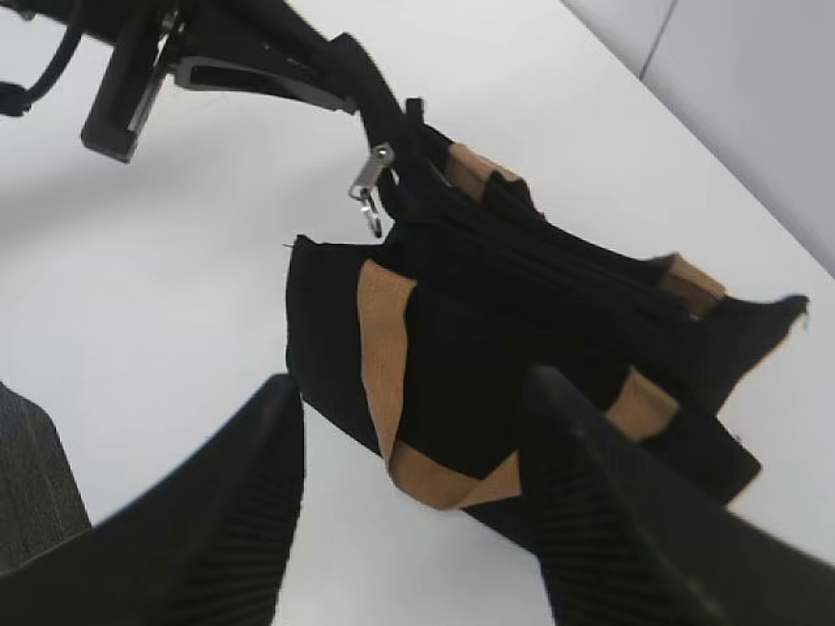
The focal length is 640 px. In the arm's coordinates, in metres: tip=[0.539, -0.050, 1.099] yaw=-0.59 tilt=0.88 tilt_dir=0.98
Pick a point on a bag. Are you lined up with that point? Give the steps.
Bag: at (522, 300)
Going straight down, the gripper lands at: (401, 548)
Gap right in the image: about 0.053 m
Gap up in the image: about 0.090 m
Image right, in the arm's axes = (cos(yaw), sin(yaw)) = (cos(-0.59), sin(-0.59)) = (0.831, -0.556)
Image up, in the arm's axes = (-sin(yaw), cos(yaw)) = (0.556, 0.831)
Move = gap right * image right + gap up * image up = 0.053 * (0.831, -0.556) + 0.090 * (0.556, 0.831) = (0.094, 0.045) m
New position = tip + move = (0.539, -0.050) + (0.094, 0.045) = (0.633, -0.005) m
Length of the move = sqrt(0.094^2 + 0.045^2) = 0.104 m
Lined up (within 0.02 m)? 0.104 >= 0.02, so no
